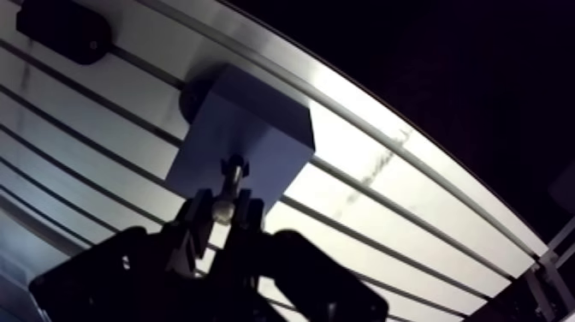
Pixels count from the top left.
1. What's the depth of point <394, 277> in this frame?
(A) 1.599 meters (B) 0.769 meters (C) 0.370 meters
(C) 0.370 meters
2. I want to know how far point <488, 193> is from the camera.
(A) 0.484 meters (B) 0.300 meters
(B) 0.300 meters
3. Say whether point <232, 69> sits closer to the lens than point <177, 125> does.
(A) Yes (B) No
(A) Yes
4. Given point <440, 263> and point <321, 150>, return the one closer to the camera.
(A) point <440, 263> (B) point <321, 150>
(B) point <321, 150>
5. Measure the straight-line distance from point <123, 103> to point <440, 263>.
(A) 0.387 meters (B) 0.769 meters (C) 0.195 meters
(A) 0.387 meters
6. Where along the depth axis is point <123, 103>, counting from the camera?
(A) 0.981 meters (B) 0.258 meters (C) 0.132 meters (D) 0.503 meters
(B) 0.258 meters
